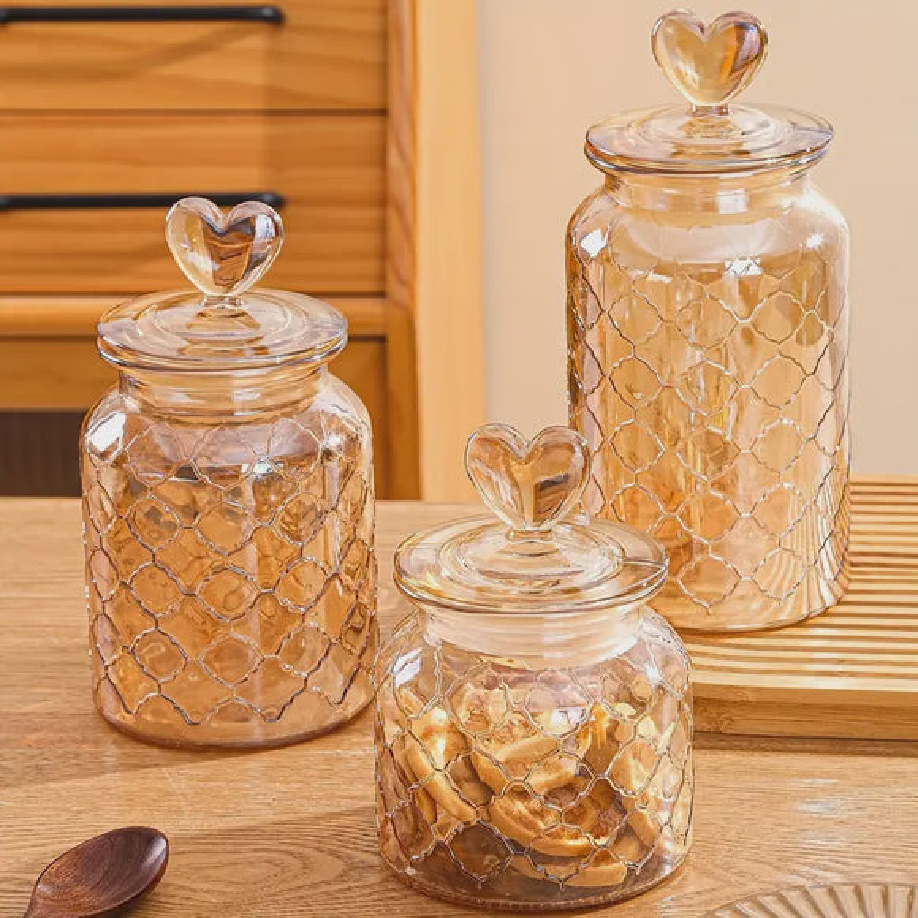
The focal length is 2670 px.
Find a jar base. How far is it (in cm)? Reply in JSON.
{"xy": [538, 906], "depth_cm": 86.2}
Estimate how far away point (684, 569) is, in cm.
105.5
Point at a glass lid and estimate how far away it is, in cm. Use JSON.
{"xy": [529, 535], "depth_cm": 86.8}
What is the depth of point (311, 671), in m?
0.98
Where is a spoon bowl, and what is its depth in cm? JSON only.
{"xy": [102, 874], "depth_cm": 88.0}
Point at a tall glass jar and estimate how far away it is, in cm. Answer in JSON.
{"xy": [714, 341], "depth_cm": 103.4}
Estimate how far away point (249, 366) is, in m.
0.94
